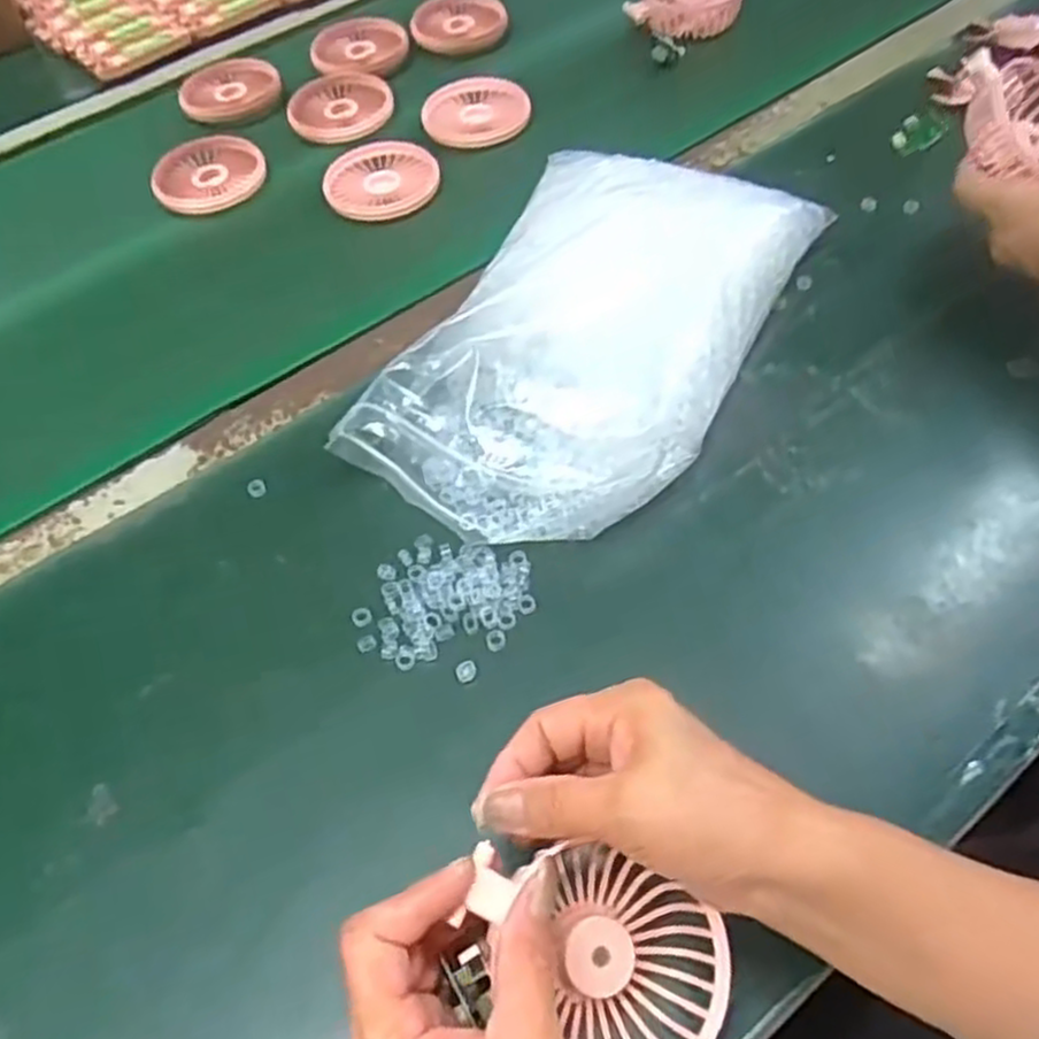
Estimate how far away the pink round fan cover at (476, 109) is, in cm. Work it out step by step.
Opposite edges: (421, 120), (532, 106)
Real span ≈ 9.2 cm
Span in pixels = sqrt((532 - 421)^2 + (120 - 106)^2) = 112 px
Focal length ≈ 840 px
Distance = focal length * real span / span in pixels = 840 * 9.2 / 112 = 69.0 cm
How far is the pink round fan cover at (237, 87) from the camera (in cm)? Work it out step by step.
Opposite edges: (179, 104), (281, 79)
Real span ≈ 9.3 cm
Span in pixels = sqrt((281 - 179)^2 + (104 - 79)^2) = 105 px
Distance = focal length * real span / span in pixels = 840 * 9.3 / 105 = 74.4 cm
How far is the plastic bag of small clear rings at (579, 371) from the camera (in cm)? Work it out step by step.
Opposite edges: (734, 176), (448, 529)
Real span ≈ 26.8 cm
Span in pixels = sqrt((734 - 448)^2 + (529 - 176)^2) = 454 px
Distance = focal length * real span / span in pixels = 840 * 26.8 / 454 = 49.6 cm
